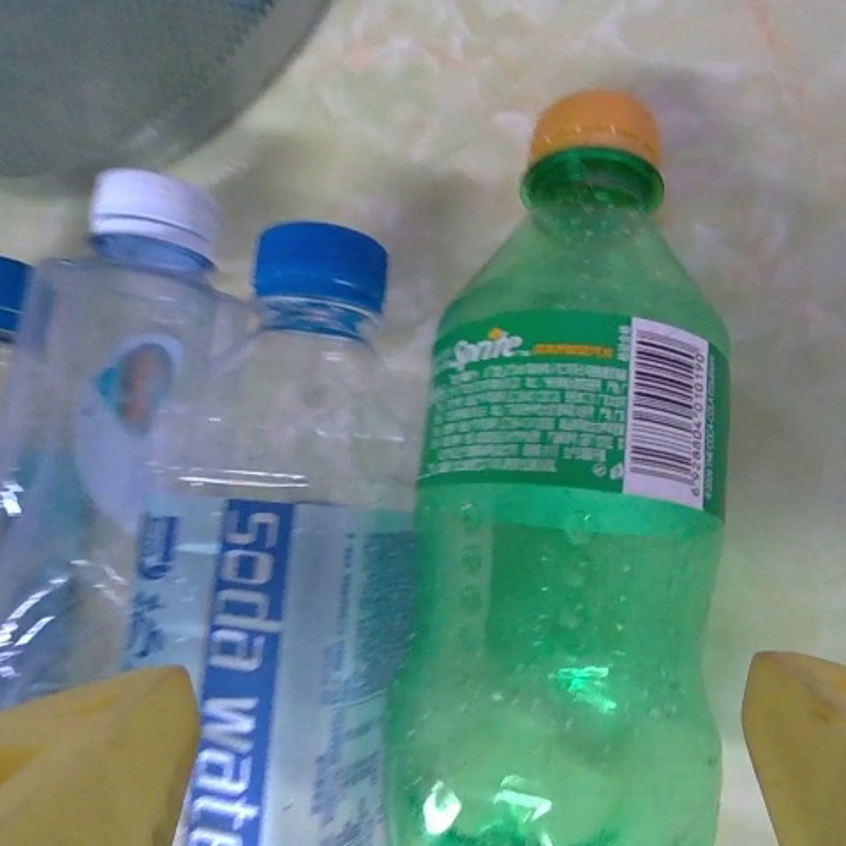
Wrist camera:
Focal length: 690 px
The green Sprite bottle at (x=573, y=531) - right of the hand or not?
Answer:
yes
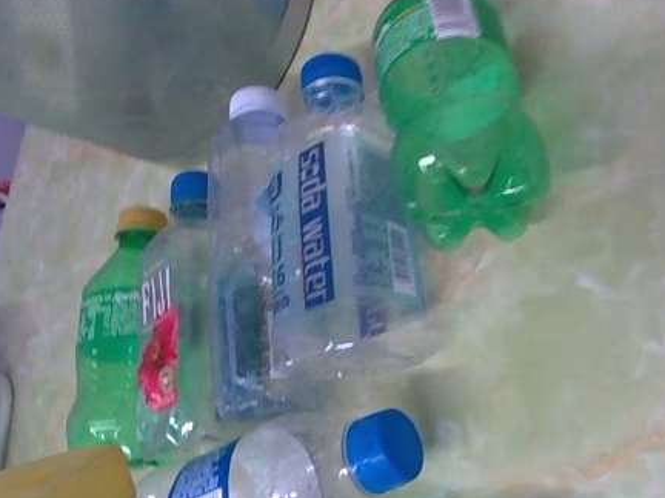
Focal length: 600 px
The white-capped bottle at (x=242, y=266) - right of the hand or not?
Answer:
no
